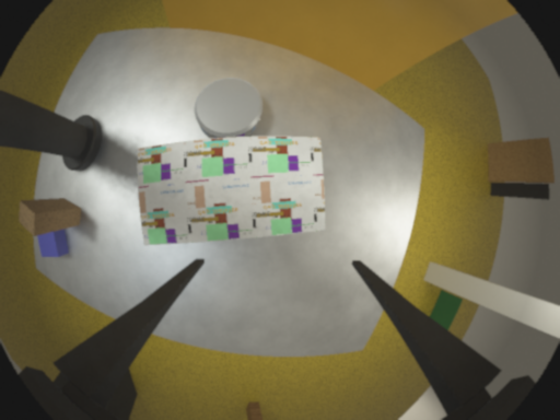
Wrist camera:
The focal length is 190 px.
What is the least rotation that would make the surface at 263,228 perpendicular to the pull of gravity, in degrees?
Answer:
0
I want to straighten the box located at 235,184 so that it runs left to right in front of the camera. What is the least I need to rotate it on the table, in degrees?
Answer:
3
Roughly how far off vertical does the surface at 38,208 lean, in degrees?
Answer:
0
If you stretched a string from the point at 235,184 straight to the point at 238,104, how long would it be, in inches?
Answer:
4.7
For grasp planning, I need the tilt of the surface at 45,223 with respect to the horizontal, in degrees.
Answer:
90
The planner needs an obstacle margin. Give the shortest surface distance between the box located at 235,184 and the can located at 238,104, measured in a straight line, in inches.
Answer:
0.8
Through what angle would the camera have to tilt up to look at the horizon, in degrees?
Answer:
76
